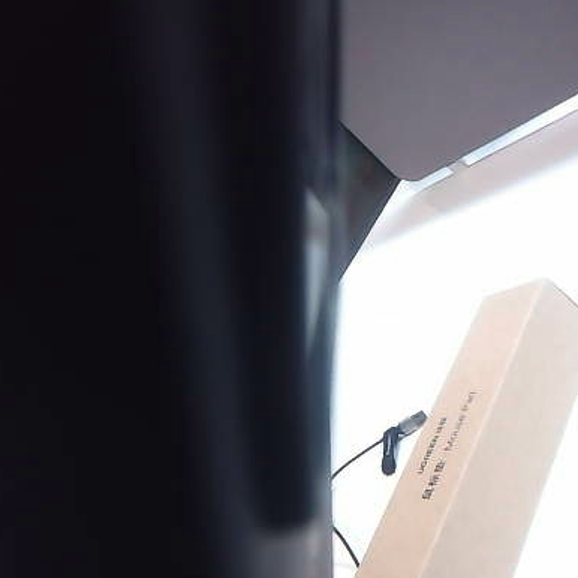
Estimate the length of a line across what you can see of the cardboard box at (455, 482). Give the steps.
Real size: about 9.0 cm
Endpoints: (406, 465), (533, 510)
Size in the image = sqrt((533 - 406)^2 + (510 - 465)^2) = 135 px
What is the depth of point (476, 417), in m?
0.455
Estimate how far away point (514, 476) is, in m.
0.452
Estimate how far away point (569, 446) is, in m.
0.472
